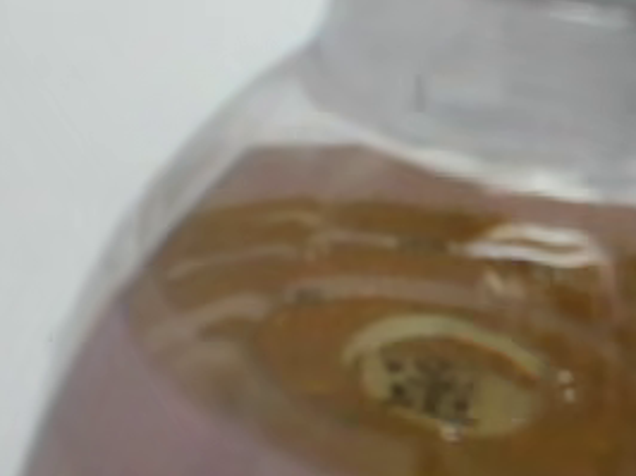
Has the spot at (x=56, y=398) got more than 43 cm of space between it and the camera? No.
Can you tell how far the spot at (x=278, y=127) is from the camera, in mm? 503 mm.
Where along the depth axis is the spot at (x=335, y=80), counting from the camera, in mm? 558 mm.
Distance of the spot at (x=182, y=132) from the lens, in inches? 19.2 in.
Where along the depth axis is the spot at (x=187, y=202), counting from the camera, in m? 0.438 m.
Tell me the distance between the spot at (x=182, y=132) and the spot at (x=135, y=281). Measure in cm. 11.3 cm.
